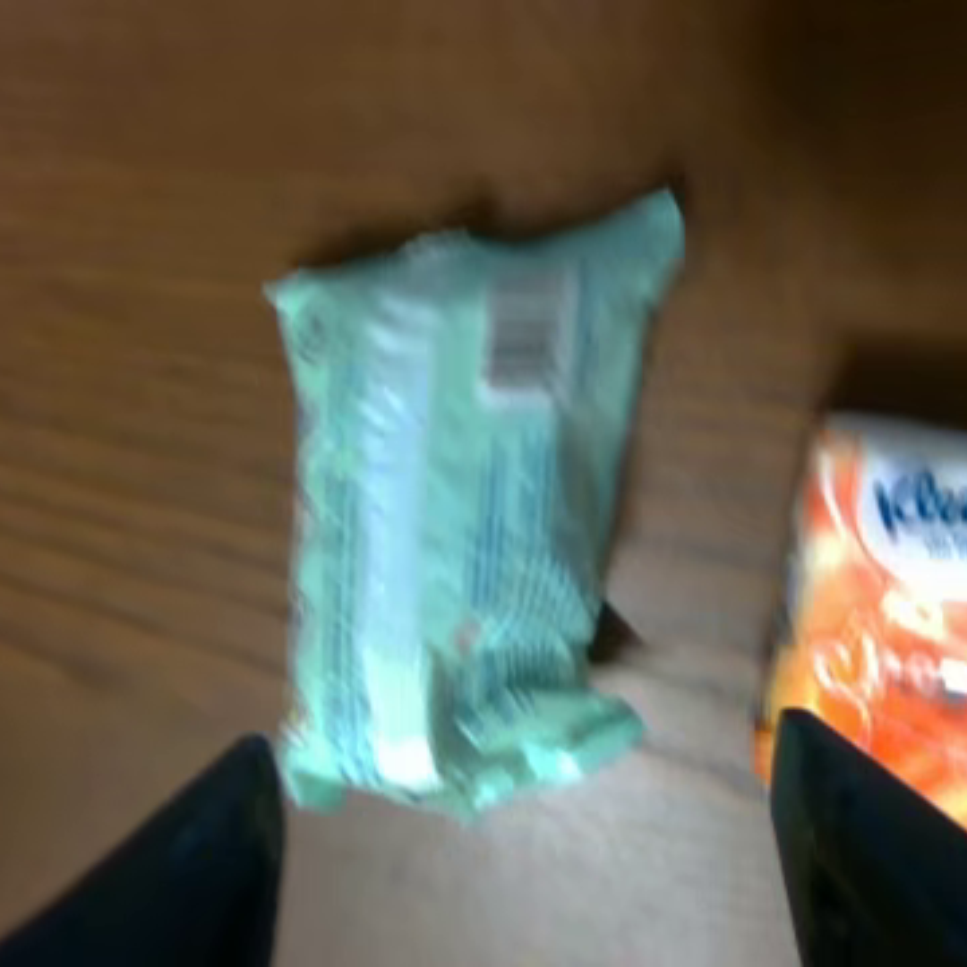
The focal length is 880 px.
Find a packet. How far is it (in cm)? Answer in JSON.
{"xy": [468, 337], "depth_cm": 14.6}
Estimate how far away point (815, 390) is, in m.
0.172
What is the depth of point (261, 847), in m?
0.086
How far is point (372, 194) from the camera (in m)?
0.186
